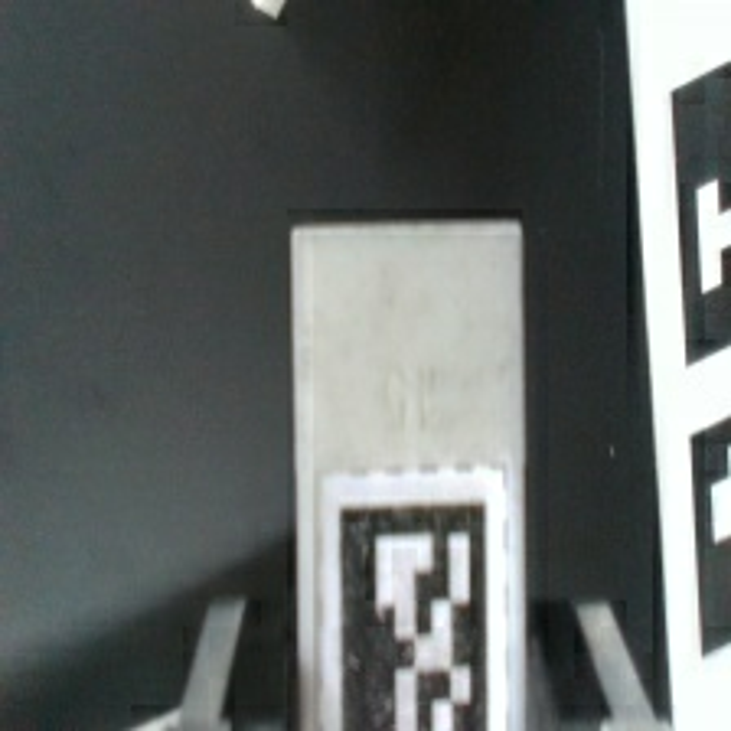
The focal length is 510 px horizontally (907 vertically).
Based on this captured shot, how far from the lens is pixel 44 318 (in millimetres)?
148

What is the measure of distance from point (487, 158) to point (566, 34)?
2.8cm

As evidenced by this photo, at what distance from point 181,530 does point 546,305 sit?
0.118m

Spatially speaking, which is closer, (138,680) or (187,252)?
(187,252)

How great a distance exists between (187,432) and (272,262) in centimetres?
3.9

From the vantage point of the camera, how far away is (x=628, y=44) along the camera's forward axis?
14.4 centimetres

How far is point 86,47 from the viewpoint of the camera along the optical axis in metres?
0.137

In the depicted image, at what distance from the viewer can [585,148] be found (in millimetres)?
148

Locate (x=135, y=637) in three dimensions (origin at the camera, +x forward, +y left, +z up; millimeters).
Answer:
(166, 75, -50)

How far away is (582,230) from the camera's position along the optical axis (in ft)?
0.497

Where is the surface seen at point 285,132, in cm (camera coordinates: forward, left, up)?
(14.3, 2.4, 3.5)

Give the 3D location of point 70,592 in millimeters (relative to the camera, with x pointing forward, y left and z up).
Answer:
(162, 94, -41)

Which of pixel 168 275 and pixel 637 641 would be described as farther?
pixel 637 641

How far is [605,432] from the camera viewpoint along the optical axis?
162 millimetres

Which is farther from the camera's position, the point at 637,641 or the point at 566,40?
the point at 637,641

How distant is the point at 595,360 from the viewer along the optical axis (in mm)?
158

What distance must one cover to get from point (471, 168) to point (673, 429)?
81mm

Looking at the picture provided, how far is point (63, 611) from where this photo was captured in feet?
0.535

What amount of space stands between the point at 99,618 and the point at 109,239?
0.069 metres

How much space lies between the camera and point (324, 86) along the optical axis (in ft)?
0.465

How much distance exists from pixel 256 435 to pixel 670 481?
0.432 ft
